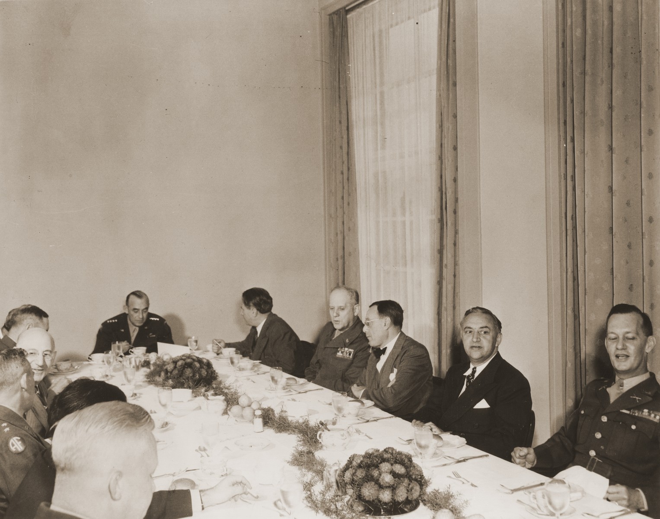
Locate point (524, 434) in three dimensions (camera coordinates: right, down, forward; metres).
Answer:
(0.99, 0.89, 2.99)

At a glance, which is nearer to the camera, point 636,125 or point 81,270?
point 636,125

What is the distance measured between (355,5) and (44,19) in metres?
3.08

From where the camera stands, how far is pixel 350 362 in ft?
13.8

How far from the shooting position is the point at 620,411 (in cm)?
267

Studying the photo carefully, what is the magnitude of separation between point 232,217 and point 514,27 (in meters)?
3.41

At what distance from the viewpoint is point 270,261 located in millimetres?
6578

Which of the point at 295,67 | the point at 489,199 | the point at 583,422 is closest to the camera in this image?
the point at 583,422

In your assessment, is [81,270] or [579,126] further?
[81,270]

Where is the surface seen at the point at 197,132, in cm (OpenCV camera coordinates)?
(-139, -132, 612)

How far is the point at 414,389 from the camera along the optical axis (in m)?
3.52

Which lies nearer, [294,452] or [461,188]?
[294,452]

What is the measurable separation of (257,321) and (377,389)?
1.58 metres

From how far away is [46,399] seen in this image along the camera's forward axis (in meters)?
3.62

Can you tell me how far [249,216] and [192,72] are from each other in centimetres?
161

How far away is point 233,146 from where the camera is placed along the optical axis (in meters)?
6.34

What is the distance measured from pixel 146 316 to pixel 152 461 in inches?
157

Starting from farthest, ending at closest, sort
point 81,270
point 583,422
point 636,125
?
1. point 81,270
2. point 636,125
3. point 583,422

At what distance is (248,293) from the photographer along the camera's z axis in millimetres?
4859

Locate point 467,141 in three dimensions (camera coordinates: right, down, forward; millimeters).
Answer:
(1099, -948, 4699)

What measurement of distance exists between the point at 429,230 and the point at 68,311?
3.44 meters

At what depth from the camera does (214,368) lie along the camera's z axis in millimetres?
3930

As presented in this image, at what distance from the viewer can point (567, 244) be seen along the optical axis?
3.88m
